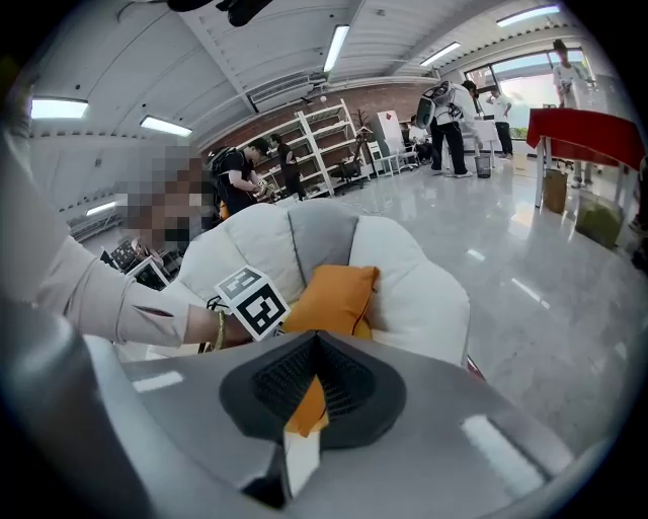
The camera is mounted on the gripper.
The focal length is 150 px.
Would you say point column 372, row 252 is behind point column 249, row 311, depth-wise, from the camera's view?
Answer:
yes
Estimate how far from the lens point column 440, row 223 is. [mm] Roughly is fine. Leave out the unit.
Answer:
934
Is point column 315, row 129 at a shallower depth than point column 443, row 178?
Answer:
no
